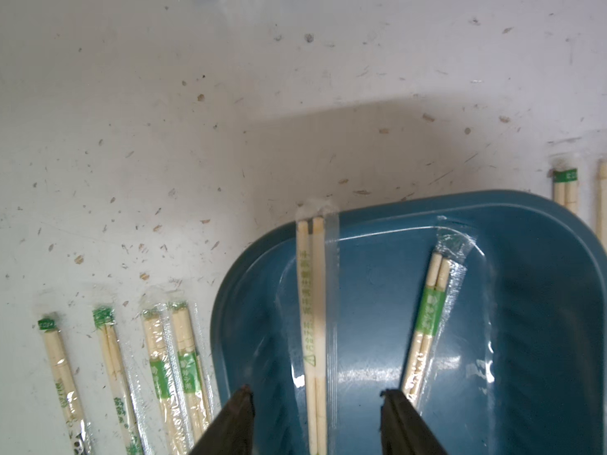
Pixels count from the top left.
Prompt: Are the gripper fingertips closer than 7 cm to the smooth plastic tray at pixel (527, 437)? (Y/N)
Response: N.

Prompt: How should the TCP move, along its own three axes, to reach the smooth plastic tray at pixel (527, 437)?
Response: 12.3 cm to the right / 8.0 cm down / 3.5 cm forward.

